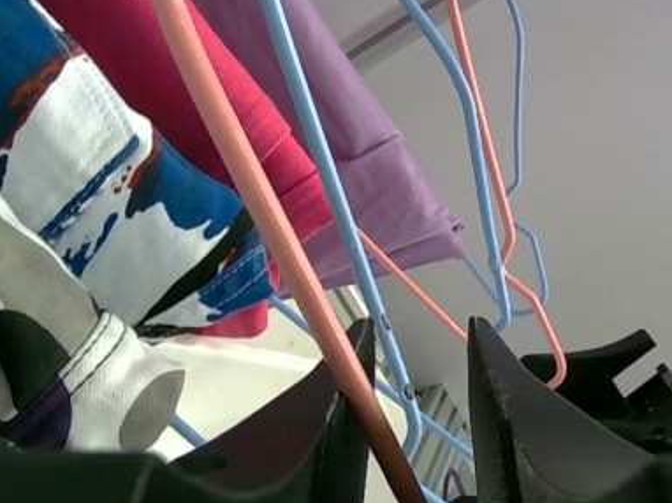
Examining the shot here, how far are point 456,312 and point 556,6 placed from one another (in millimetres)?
425

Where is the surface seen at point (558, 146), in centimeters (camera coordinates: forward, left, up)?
(75.7, -25.3, 11.9)

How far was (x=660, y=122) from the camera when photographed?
27.68 inches

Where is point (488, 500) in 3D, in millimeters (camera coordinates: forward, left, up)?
(104, -23, -38)

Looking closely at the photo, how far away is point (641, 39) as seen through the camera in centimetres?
67.0

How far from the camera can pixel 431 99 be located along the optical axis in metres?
0.819

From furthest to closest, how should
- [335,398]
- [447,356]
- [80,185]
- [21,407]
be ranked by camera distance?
[447,356]
[80,185]
[21,407]
[335,398]

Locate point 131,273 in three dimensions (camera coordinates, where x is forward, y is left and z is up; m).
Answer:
(0.273, 0.077, -0.008)

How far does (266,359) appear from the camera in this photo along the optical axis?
46.9cm

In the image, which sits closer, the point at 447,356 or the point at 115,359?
the point at 115,359

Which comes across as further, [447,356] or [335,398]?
[447,356]

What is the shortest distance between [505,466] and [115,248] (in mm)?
214

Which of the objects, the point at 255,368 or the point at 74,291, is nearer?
the point at 74,291

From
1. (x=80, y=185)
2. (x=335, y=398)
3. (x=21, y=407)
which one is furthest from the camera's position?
(x=80, y=185)

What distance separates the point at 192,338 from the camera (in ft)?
1.383

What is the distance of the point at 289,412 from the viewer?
0.094 meters

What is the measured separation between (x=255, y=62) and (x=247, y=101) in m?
0.119

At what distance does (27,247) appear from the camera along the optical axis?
0.205 metres

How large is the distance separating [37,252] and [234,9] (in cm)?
26.7

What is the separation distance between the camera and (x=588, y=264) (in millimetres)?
816

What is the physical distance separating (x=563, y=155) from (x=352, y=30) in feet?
0.911

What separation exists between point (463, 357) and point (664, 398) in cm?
44.3

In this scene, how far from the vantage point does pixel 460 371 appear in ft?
3.184
